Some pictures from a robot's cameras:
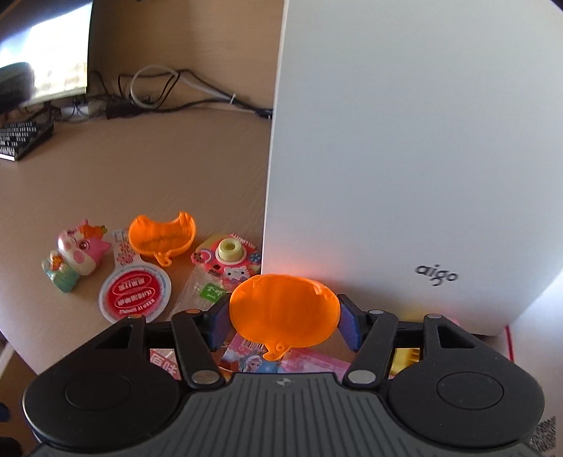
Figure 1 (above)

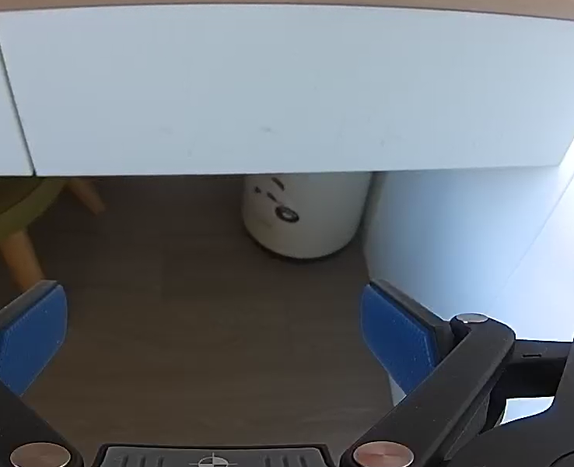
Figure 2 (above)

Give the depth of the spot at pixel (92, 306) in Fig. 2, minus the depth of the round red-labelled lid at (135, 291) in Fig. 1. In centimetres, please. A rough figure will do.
88 cm

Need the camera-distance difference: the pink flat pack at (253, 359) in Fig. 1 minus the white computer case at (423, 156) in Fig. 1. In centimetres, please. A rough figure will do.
4 cm

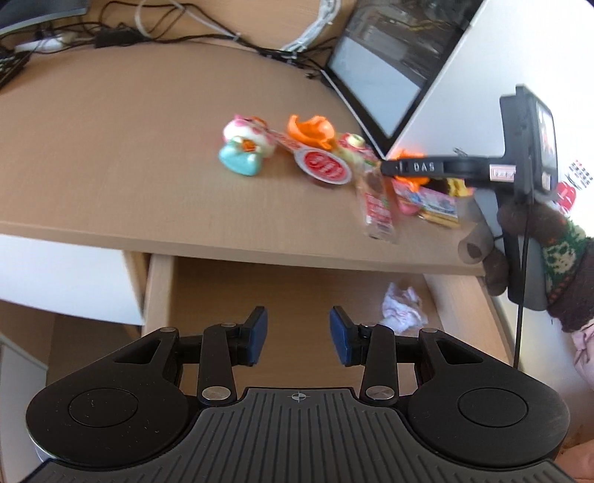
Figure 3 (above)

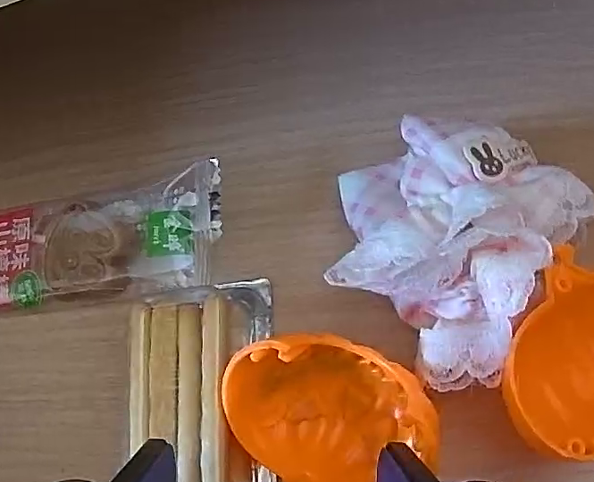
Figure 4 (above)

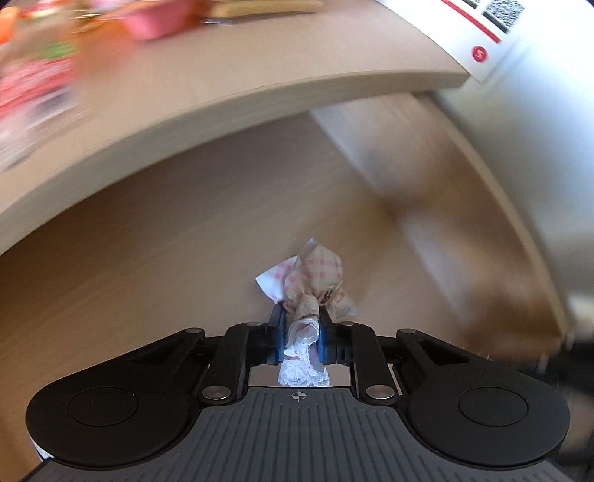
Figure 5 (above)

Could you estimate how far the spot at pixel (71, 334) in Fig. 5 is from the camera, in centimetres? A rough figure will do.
11 cm

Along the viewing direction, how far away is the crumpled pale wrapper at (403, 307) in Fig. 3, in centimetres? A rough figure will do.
33 cm

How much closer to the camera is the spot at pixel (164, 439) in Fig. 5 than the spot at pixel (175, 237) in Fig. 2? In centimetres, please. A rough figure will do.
113 cm

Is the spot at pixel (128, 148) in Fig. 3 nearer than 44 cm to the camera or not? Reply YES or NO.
YES

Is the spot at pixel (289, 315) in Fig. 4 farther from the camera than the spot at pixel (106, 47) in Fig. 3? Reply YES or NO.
NO

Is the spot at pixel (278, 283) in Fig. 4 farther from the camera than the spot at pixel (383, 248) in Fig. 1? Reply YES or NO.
YES

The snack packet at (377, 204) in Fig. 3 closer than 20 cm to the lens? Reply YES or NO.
NO

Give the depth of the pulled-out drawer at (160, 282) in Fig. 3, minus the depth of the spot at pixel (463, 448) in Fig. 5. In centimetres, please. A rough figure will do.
14 cm

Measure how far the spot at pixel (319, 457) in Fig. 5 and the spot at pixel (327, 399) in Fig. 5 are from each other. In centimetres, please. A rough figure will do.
2 cm

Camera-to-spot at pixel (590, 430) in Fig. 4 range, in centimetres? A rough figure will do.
15 cm

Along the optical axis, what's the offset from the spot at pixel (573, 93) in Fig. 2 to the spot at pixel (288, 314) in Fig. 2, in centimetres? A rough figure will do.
68 cm

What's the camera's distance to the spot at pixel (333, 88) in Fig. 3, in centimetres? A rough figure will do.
50 cm

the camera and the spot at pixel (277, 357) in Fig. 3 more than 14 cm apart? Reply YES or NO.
YES

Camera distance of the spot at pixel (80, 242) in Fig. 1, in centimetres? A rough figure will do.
19 cm

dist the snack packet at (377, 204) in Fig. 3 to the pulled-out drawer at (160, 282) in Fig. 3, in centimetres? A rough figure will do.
22 cm

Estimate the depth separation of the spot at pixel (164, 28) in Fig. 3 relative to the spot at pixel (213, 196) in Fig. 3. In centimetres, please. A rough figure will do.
20 cm

